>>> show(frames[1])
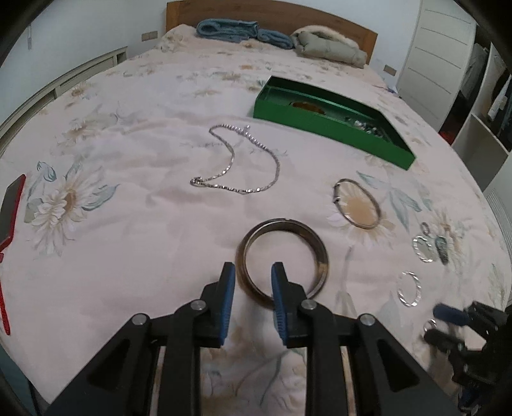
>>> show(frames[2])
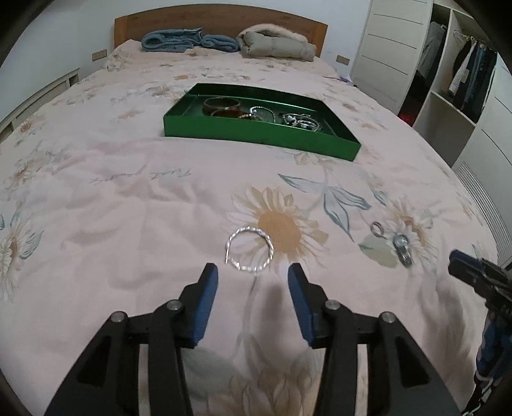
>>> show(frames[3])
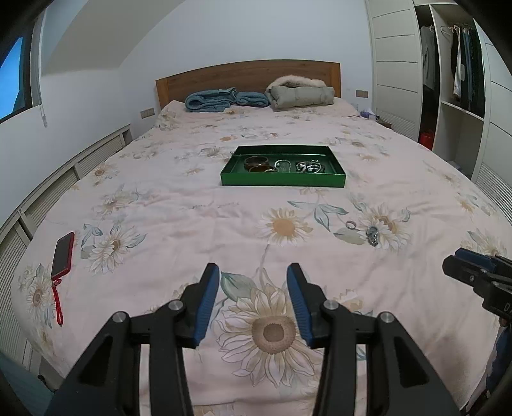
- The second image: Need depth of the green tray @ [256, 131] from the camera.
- Around 9.9 in.
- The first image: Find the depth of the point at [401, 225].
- I'd say 7.6 in.
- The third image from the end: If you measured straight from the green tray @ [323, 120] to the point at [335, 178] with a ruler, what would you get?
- 4.1 in or so.
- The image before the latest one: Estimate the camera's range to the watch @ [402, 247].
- Somewhere near 7.4 in.
